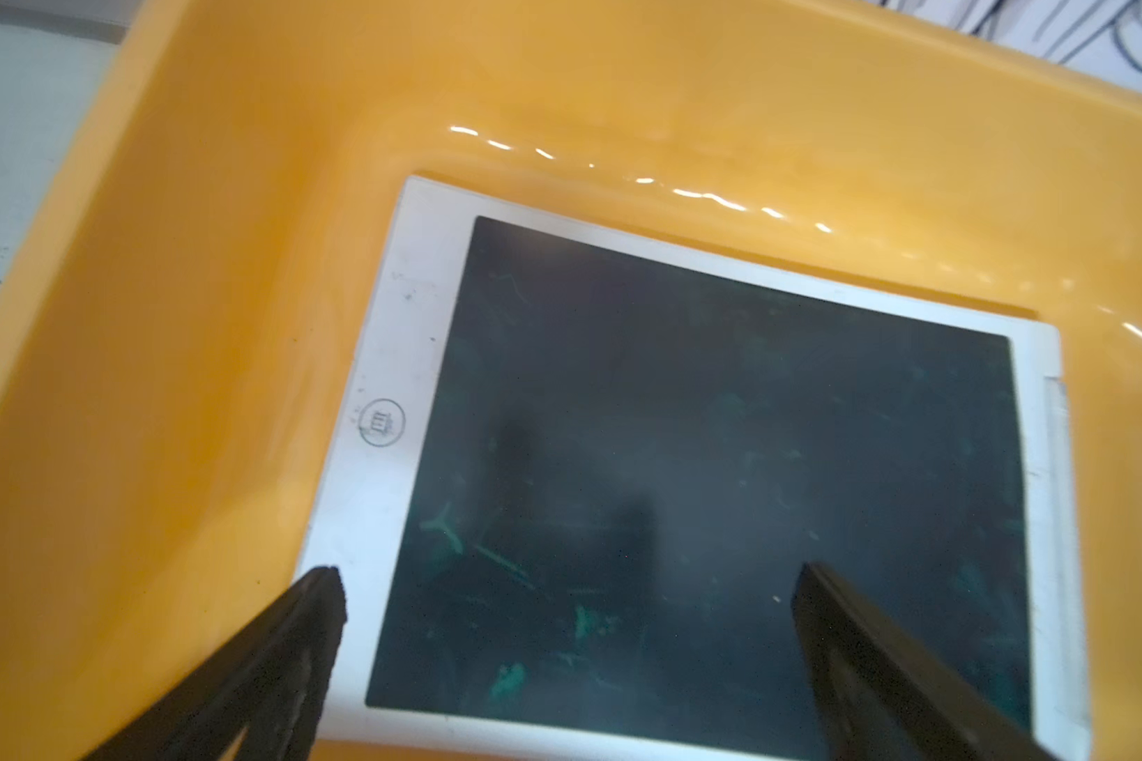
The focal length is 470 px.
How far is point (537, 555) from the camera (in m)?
0.142
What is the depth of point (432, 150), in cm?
15.8
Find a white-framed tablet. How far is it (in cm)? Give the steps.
Location: (633, 422)
Edges: (329, 453), (1075, 527)
Size in pixels = √((1075 − 329)² + (527 − 453)²) = 750 px
Real size ≈ 25.4 cm
Depth = focal length × real size ÷ size in pixels = 470 × 25.4 ÷ 750 = 15.9 cm
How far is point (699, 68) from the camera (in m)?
0.143
